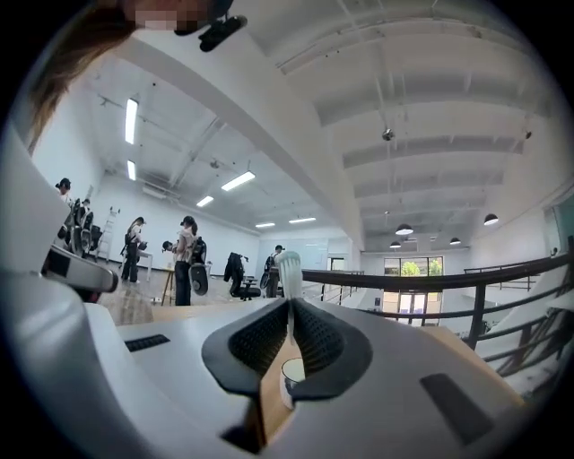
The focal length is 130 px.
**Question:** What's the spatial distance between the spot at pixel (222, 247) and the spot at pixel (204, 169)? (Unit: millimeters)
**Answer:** about 4163 millimeters

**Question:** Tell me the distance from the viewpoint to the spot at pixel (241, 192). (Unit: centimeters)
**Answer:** about 547.2 centimeters

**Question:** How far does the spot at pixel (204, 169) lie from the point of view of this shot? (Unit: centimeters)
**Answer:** about 398.0 centimeters

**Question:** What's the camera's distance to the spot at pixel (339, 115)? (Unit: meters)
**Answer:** about 2.065 meters

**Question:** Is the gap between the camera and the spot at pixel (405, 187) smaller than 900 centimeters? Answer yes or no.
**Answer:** yes

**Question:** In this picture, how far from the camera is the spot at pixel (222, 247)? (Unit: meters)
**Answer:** about 6.803 meters

